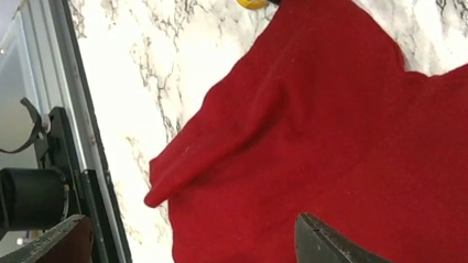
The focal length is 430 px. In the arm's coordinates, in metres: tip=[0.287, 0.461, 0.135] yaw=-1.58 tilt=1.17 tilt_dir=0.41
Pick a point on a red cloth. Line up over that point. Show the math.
Red cloth: pixel (432, 171)
Spot straight below the gripper: (344, 222)
Offset right in the image ≈ 0.046 m
Offset up in the image ≈ 0.023 m
Image right, in the arm's axes = (cos(yaw), sin(yaw)) = (cos(-1.58), sin(-1.58)) = (-0.009, -1.000)
Image up, in the arm's axes = (-sin(yaw), cos(yaw)) = (1.000, -0.009)
Move = offset right × image right + offset up × image up = 0.046 × (-0.009, -1.000) + 0.023 × (1.000, -0.009) = (0.023, -0.046) m
Goal = tip + move = (0.287, 0.461) + (0.023, -0.046) = (0.310, 0.415) m
Distance to move = √(0.023² + (-0.046)²) = 0.051 m
Lined up before moving (within 0.02 m)? 0.051 ≥ 0.02, so no
